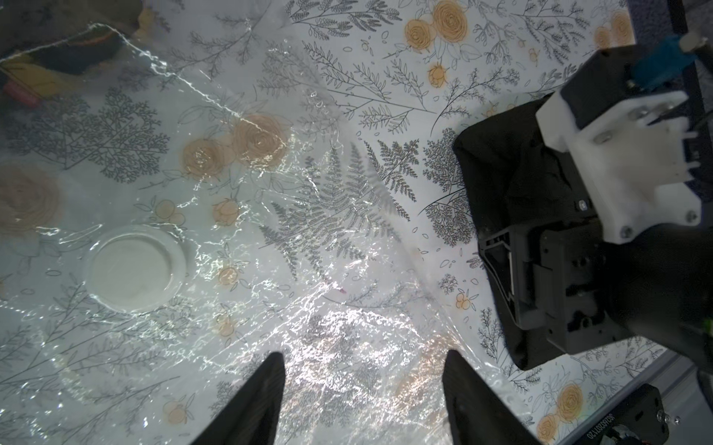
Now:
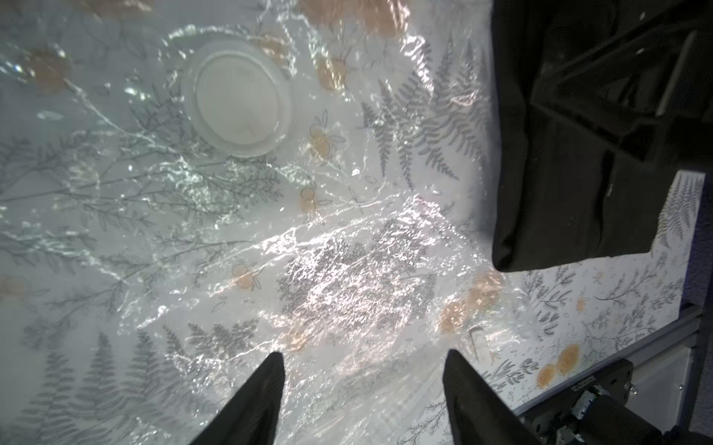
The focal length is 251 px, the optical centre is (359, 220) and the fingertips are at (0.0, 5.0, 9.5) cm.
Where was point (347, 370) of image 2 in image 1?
out of view
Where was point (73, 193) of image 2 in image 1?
[11, 381]
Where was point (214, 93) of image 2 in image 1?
[106, 273]
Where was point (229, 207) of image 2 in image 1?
[152, 351]
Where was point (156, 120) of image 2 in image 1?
[76, 300]
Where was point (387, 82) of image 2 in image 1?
[279, 201]
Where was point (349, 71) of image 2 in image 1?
[241, 204]
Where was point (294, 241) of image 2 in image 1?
[220, 365]
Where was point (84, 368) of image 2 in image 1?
out of view
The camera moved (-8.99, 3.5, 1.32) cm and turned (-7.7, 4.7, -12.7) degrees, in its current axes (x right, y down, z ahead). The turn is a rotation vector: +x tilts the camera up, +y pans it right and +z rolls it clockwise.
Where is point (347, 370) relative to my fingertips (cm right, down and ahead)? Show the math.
In image 1: out of view, so can't triangulate
Depth by eye ≈ 20.1 cm
Right of the camera ≈ -1.0 cm
Down from the camera ≈ 11.3 cm
From the fingertips = (right, down, depth) - fingertips = (-1.0, 11.3, 20.1) - (0.0, 5.0, 9.5) = (-1.0, 6.3, 10.6) cm
Between the fingers? no
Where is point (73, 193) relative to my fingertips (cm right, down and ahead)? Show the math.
In image 1: (11, 381)
Lens distortion: small
Without the rotation = (11, 381) rotated by (7.7, -4.7, 12.7) degrees = (-60, 269)
Parallax in x = -60 - 73 = -133 px
Pixels from centre = -60 - 359 = -419 px
Depth = (focal length * move right - pixels from centre * move ahead) / parallax = (251 * (-8.99) - (-419) * 1.32) / (-133) = (-2256.49 - (-553.08)) / (-133) = -1703.41 / (-133) = 12.8 cm
Right of the camera = (x - centre x) * depth / focal length = (73 - 359) * 12.8 / 251 = -14.6 cm
Down from the camera = (y - centre y) * depth / focal length = (193 - 220) * 12.8 / 251 = -1.4 cm
From the fingertips = (right, down, depth) - fingertips = (-14.6, -1.4, 12.8) - (0.0, 5.0, 9.5) = (-14.6, -6.4, 3.3) cm
Between the fingers? no
